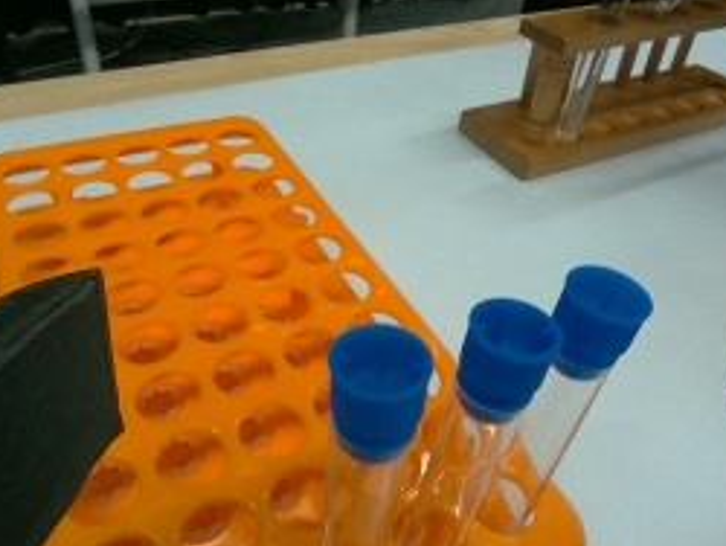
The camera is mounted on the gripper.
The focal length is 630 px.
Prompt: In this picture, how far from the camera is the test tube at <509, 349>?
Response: Estimated at 11.0 centimeters.

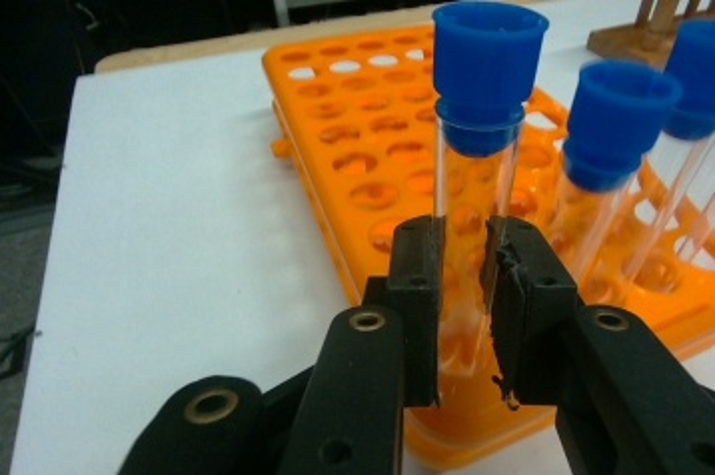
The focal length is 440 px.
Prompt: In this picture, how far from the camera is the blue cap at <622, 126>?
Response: Estimated at 6.4 centimeters.

